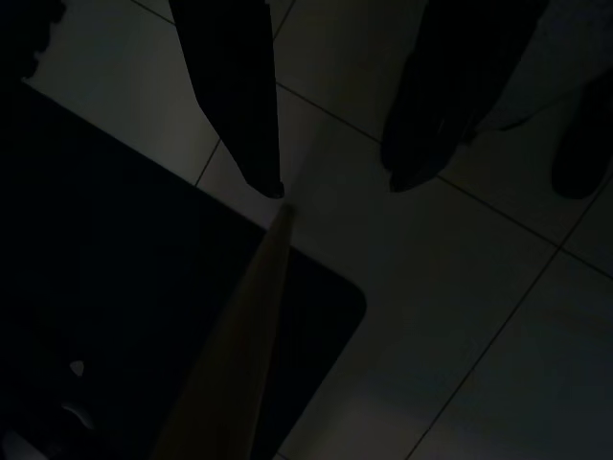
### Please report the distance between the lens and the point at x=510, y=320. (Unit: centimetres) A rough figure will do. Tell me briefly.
64 cm or so.

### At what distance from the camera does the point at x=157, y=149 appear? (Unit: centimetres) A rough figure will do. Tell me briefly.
73 cm or so.

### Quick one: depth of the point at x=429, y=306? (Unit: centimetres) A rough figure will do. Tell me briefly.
The point at x=429, y=306 sits about 66 cm away.

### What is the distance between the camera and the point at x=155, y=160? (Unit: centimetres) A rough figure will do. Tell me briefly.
Close to 73 cm.

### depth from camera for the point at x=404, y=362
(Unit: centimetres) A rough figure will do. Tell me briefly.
Approximately 68 cm.

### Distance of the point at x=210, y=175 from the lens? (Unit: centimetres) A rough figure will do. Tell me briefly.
The depth is 71 cm.

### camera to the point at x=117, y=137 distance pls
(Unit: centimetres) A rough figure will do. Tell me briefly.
The depth is 74 cm.

